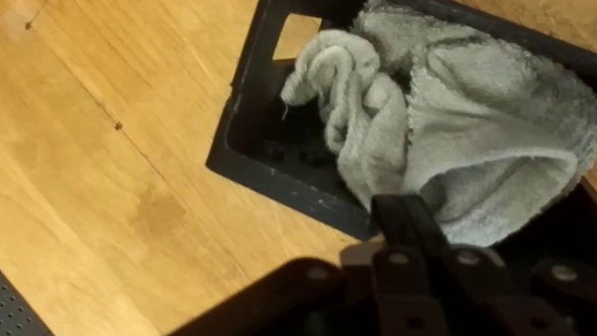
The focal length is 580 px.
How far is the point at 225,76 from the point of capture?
1.086 feet

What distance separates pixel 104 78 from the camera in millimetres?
354

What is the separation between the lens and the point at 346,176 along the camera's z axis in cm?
20.5

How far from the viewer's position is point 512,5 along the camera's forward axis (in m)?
0.281

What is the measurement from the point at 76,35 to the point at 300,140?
0.661 ft

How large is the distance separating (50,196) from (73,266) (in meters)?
0.050

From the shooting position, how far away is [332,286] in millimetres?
118

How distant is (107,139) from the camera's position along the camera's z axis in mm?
363

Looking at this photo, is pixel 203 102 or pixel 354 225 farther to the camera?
pixel 203 102

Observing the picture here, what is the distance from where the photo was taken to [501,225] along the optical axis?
183 millimetres

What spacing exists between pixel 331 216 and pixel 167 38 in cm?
18.6

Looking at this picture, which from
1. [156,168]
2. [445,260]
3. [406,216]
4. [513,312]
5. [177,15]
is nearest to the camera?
[513,312]

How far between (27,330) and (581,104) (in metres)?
1.098

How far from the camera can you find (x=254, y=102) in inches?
8.26

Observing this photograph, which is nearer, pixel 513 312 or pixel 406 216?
pixel 513 312

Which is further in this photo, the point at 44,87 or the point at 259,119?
the point at 44,87

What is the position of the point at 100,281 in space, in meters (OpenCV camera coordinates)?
(-0.132, 0.076, 0.387)

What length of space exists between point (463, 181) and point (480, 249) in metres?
0.056

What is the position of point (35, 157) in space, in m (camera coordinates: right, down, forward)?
(-0.174, -0.007, 0.382)

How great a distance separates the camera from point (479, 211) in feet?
0.596

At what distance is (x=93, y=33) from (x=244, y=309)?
0.947 ft

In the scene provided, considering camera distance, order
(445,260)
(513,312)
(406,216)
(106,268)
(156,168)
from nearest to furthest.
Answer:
(513,312), (445,260), (406,216), (156,168), (106,268)

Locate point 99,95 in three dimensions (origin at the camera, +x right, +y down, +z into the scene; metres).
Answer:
(-0.124, -0.045, 0.358)
